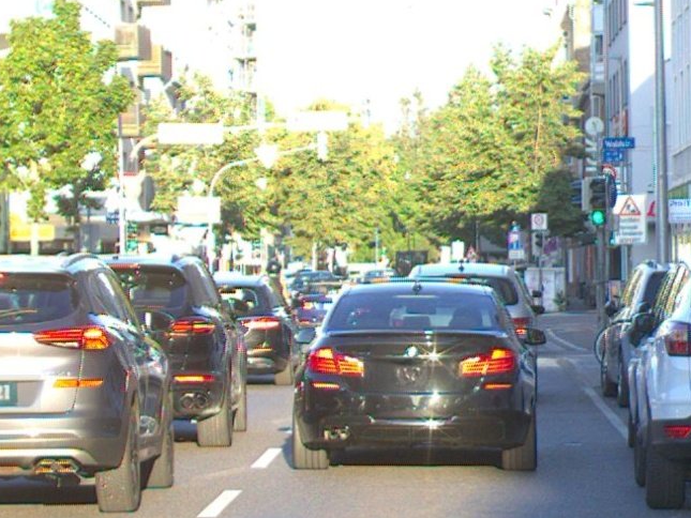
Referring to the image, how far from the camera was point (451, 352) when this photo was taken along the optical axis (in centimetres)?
2735

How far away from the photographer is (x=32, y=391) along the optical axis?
75.0 feet

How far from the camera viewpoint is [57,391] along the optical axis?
2277 centimetres

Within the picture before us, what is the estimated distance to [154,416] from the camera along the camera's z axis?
23.0 meters

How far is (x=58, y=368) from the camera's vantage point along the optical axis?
74.5 feet

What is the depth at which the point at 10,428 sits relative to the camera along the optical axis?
2270 cm

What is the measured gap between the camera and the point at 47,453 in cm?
2270

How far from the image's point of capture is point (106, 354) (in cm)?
2284
